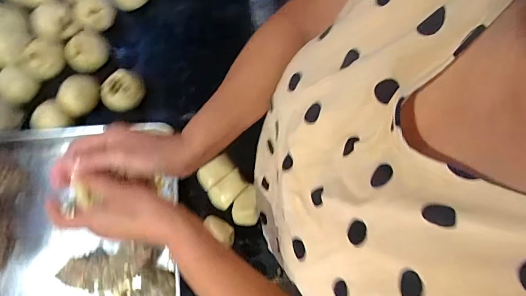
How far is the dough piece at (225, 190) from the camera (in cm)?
68.2
